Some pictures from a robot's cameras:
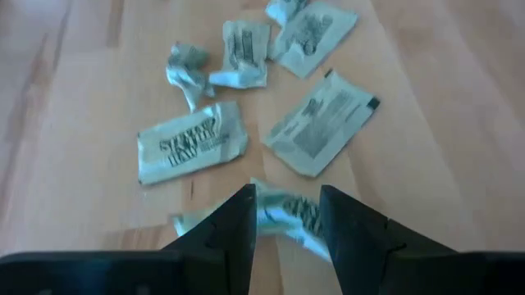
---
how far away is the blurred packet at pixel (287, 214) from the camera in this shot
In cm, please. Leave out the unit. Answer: 12.2
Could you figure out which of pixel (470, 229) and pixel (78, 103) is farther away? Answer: pixel (78, 103)
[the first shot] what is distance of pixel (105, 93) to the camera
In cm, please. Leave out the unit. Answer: 16.7
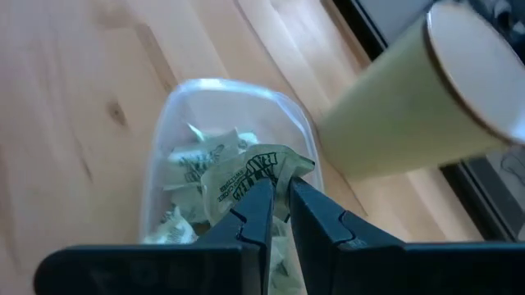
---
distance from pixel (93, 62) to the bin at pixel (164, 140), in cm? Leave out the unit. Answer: 8.1
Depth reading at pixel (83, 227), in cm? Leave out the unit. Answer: 14.6
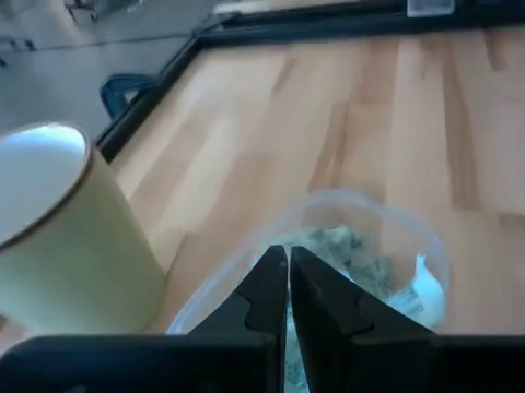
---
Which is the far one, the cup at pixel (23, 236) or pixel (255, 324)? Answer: cup at pixel (23, 236)
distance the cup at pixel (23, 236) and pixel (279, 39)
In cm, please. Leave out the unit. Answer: 43.1
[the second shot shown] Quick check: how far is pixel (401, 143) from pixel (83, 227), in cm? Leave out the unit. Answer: 19.5
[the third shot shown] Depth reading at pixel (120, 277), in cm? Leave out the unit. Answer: 19.4
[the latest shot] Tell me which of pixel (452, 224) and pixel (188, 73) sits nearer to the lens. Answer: pixel (452, 224)
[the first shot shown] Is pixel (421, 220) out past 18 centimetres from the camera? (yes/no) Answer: No
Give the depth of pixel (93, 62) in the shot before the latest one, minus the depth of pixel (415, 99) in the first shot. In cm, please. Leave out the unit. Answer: 3.5
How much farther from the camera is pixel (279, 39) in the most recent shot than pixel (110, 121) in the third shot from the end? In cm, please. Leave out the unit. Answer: 32.6
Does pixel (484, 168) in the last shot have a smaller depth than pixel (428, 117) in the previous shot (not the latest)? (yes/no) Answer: No
